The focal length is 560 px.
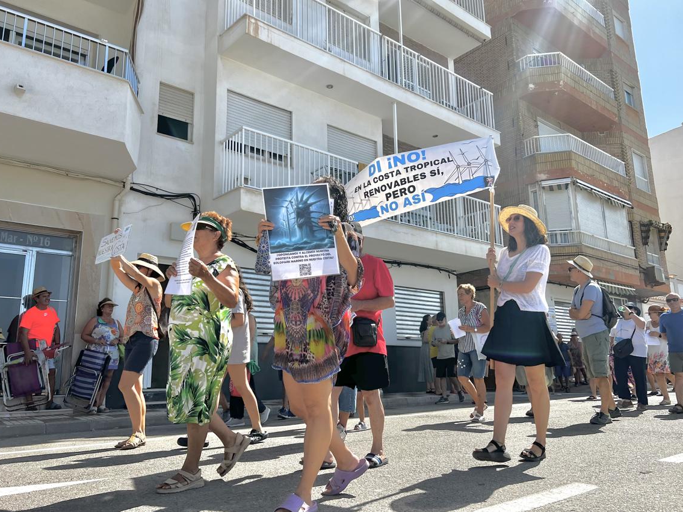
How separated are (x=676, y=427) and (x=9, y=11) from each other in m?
10.6

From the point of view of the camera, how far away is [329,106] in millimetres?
14103

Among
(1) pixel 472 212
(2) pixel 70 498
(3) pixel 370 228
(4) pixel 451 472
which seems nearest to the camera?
(2) pixel 70 498

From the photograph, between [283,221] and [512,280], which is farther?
[512,280]

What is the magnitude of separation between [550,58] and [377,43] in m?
9.80

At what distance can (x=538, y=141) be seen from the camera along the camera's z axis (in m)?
20.9

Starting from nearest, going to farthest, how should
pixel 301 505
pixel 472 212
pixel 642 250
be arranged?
pixel 301 505, pixel 472 212, pixel 642 250

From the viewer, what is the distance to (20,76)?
860 cm

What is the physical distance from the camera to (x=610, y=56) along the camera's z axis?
25.3 m

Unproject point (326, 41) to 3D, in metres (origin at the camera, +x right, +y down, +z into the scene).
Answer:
(-0.36, -5.14, 13.49)

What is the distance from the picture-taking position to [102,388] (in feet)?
28.9

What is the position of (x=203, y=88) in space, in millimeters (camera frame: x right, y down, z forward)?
(-2982, -3621, 12210)

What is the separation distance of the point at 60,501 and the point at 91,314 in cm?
714

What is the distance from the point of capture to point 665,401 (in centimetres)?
931

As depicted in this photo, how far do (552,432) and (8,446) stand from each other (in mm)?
5389

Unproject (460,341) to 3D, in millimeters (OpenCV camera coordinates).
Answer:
(1804, 1293, 8523)

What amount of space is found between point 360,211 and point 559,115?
60.9 ft

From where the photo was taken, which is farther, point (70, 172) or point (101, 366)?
point (70, 172)

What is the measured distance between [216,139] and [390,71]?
607 cm

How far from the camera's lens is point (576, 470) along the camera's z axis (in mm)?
3659

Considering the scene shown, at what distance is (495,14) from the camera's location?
22205 millimetres

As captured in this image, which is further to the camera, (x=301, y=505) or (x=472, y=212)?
(x=472, y=212)

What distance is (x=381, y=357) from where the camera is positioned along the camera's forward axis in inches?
160
